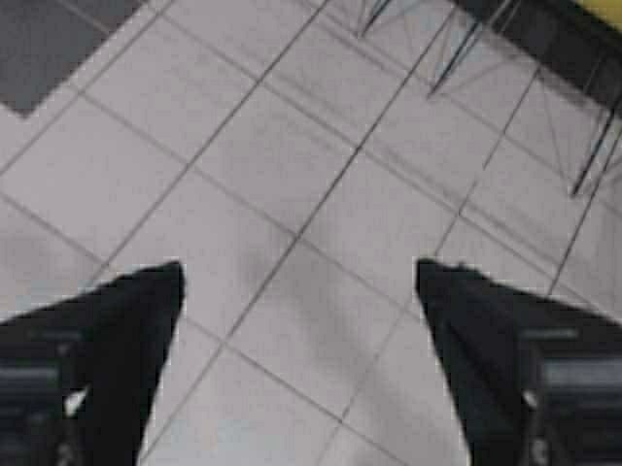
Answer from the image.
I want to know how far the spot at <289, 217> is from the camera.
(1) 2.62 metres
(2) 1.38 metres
2
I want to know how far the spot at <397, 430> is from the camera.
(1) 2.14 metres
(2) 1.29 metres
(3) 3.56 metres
2
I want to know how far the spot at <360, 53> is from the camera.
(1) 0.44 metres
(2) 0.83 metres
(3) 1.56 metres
3
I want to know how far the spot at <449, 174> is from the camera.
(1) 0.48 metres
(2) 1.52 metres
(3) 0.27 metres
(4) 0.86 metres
2
